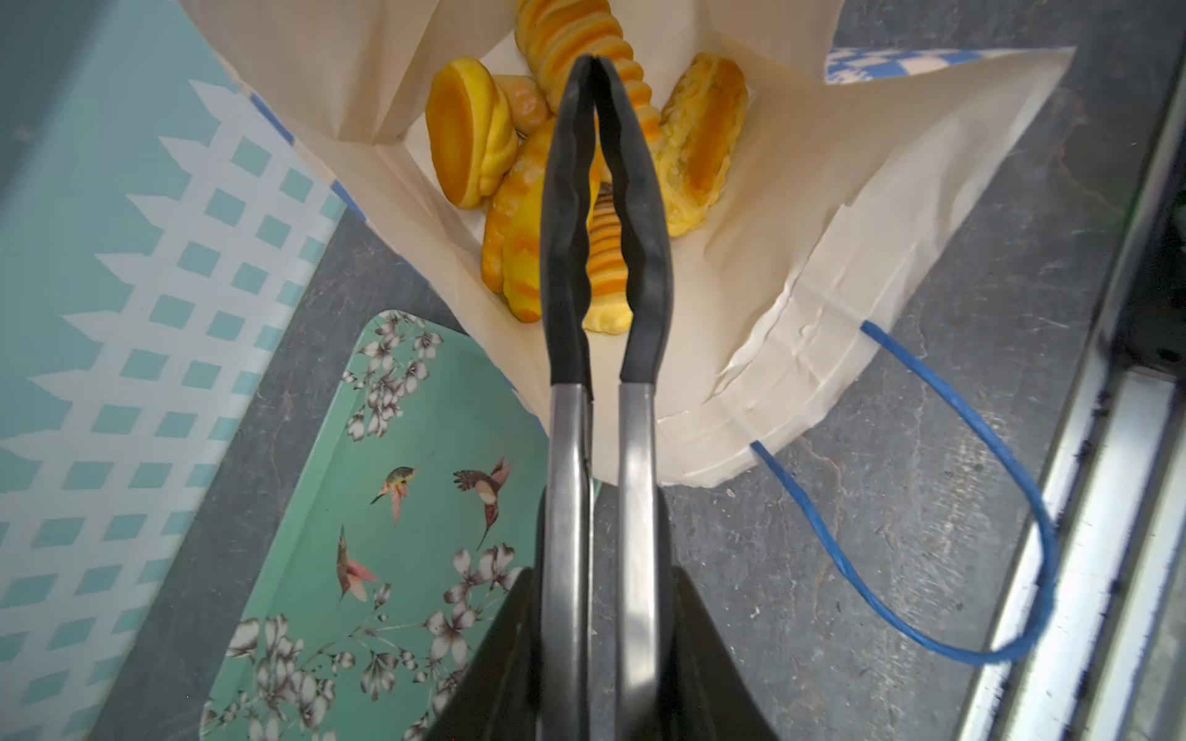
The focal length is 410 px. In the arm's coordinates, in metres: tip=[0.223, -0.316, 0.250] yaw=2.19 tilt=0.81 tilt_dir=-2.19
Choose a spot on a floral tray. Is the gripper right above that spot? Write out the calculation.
Floral tray: at (405, 536)
Spot straight below the gripper: (597, 598)
Gap right in the picture ≈ -0.272 m
Gap up in the picture ≈ -0.018 m, after correcting for the viewing angle (in raw pixels, the point is above the landing spot)
Picture right, in the arm's axes = (cos(yaw), sin(yaw)) = (cos(2.19), sin(2.19)) = (-0.580, 0.814)
Picture up, in the arm's axes = (-sin(yaw), cos(yaw)) = (-0.814, -0.580)
Move = gap right * picture right + gap up * picture up = -0.272 * (-0.580, 0.814) + (-0.018) * (-0.814, -0.580) = (0.172, -0.211) m
New position = tip + move = (0.223, -0.316) + (0.172, -0.211) = (0.395, -0.527) m
Distance to move = sqrt(0.172^2 + (-0.211)^2) = 0.272 m
Lined up (within 0.02 m)? 0.272 >= 0.02, so no
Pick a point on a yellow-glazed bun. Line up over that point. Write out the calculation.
Yellow-glazed bun: at (471, 129)
Spot straight below the gripper: (597, 598)
Gap right in the picture ≈ -0.104 m
Gap up in the picture ≈ 0.216 m
Picture right, in the arm's axes = (cos(yaw), sin(yaw)) = (cos(2.19), sin(2.19)) = (-0.580, 0.814)
Picture up, in the arm's axes = (-sin(yaw), cos(yaw)) = (-0.814, -0.580)
Move = gap right * picture right + gap up * picture up = -0.104 * (-0.580, 0.814) + 0.216 * (-0.814, -0.580) = (-0.116, -0.210) m
New position = tip + move = (0.223, -0.316) + (-0.116, -0.210) = (0.107, -0.526) m
Distance to move = sqrt((-0.116)^2 + (-0.210)^2) = 0.240 m
Lined up before the move (within 0.02 m)? 0.240 >= 0.02, so no
